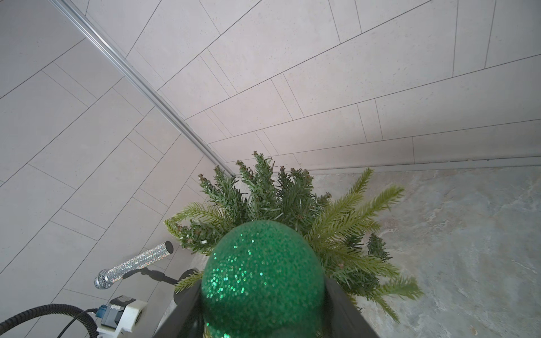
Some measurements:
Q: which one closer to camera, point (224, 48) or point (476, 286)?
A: point (476, 286)
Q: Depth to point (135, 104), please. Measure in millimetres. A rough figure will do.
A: 684
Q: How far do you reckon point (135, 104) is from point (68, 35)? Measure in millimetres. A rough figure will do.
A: 225
